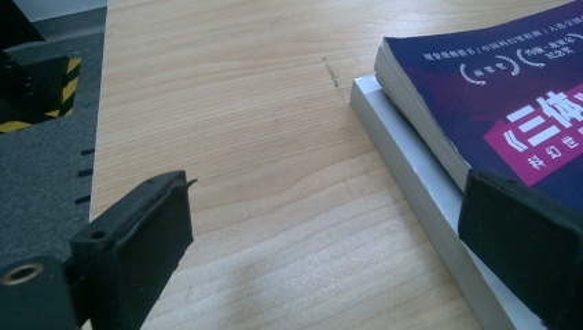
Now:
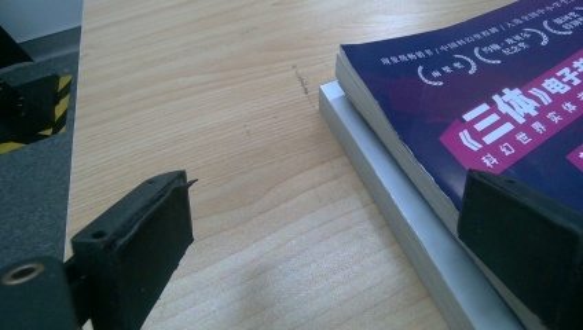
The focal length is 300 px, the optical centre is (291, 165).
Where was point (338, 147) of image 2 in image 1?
[369, 142]
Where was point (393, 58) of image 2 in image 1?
[436, 54]
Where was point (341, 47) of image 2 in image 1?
[385, 40]
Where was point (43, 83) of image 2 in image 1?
[52, 64]
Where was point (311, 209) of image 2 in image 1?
[341, 202]
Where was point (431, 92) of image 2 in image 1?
[473, 91]
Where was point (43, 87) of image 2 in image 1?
[52, 68]
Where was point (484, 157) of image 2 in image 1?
[530, 158]
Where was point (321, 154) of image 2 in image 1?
[351, 148]
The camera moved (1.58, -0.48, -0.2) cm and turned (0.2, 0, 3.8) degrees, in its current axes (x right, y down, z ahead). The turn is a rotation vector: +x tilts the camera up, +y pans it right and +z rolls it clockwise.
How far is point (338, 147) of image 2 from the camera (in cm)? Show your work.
In image 1: (369, 142)
Lens distortion: small
With the camera's turn undone = (369, 142) rotated by (-0.2, 0, -3.8) degrees = (367, 138)
Shift in x = 367 - 338 = 29 px
Pixels from centre = 367 - 291 = 76 px
Depth = (focal length * move right - pixels from centre * move ahead) / shift = (300 * 1.58 - 76 * (-0.2)) / 29 = (474 - (-15.2)) / 29 = 489.2 / 29 = 16.9 cm
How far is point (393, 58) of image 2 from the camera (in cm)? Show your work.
In image 1: (436, 54)
Lens distortion: small
With the camera's turn undone = (436, 54) rotated by (-0.2, 0, -3.8) degrees = (428, 46)
Shift in x = 428 - 393 = 35 px
Pixels from centre = 428 - 291 = 137 px
Depth = (focal length * move right - pixels from centre * move ahead) / shift = (300 * 1.58 - 137 * (-0.2)) / 35 = (474 - (-27.4)) / 35 = 501.4 / 35 = 14.3 cm
